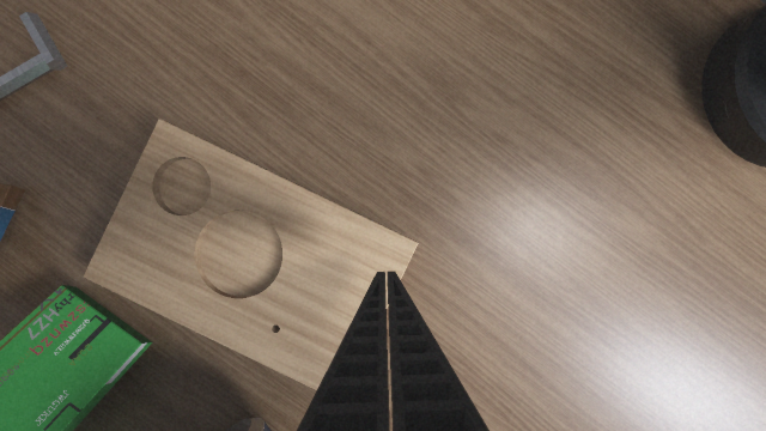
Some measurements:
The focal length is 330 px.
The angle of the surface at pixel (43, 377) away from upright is 68 deg.
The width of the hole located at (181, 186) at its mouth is 31mm.
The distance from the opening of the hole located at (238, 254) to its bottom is 5mm.
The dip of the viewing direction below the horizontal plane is 90 deg.
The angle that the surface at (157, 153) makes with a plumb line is 90 deg.
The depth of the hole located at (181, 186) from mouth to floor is 5mm.
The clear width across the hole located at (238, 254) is 46mm.
